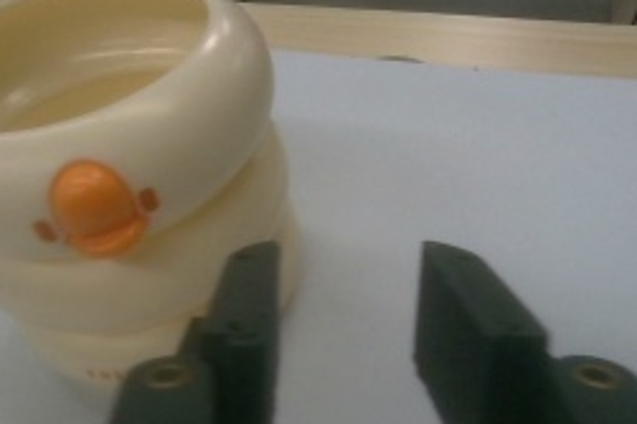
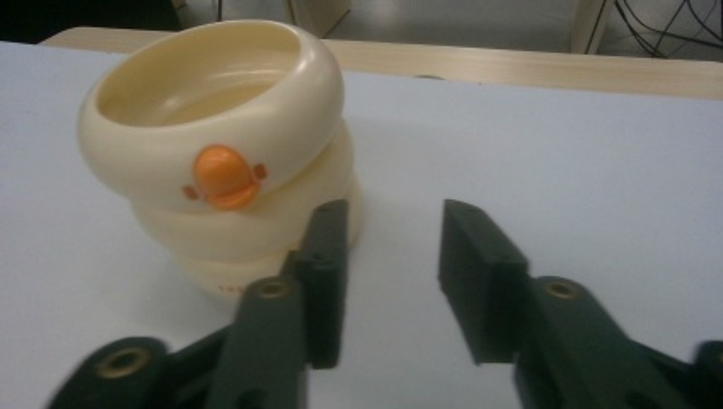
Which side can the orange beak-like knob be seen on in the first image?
Left.

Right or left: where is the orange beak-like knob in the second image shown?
Left.

